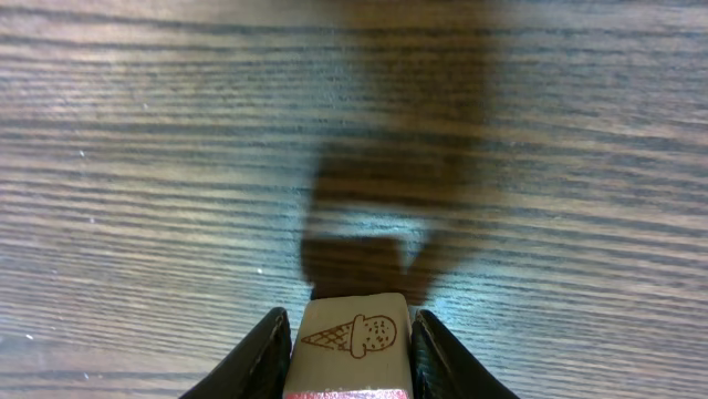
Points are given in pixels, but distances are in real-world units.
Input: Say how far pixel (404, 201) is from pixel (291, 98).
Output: ~3.7 centimetres
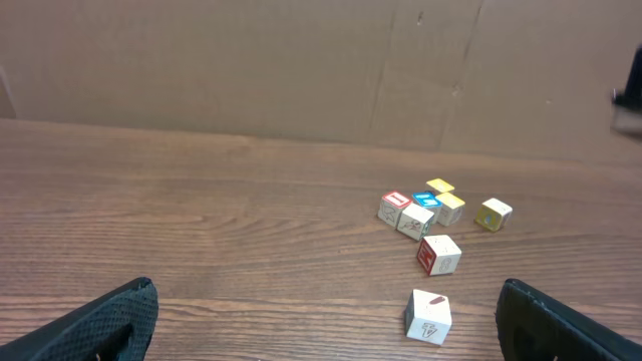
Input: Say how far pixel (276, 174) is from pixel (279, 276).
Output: ~20.1 centimetres
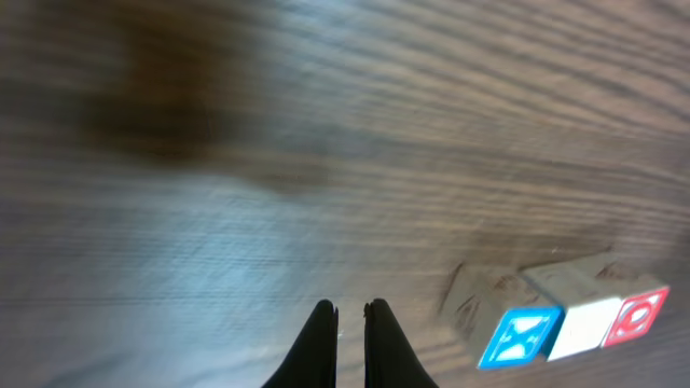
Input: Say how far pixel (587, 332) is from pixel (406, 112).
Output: ~12.9 centimetres
